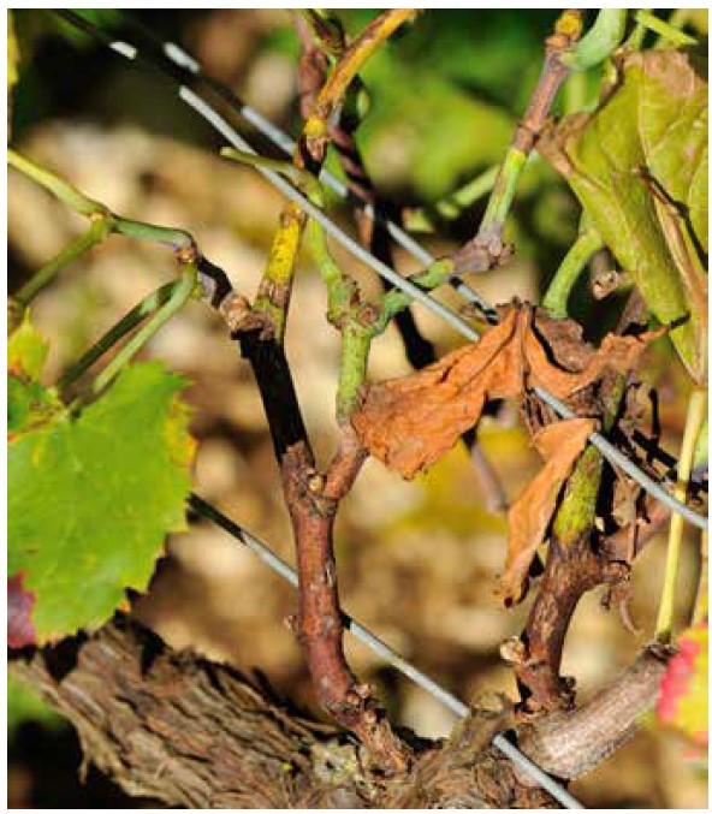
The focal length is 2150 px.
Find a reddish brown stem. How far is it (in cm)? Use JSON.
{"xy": [319, 551], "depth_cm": 51.9}
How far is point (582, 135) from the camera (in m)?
0.465
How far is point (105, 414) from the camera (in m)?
0.491
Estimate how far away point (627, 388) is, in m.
0.508
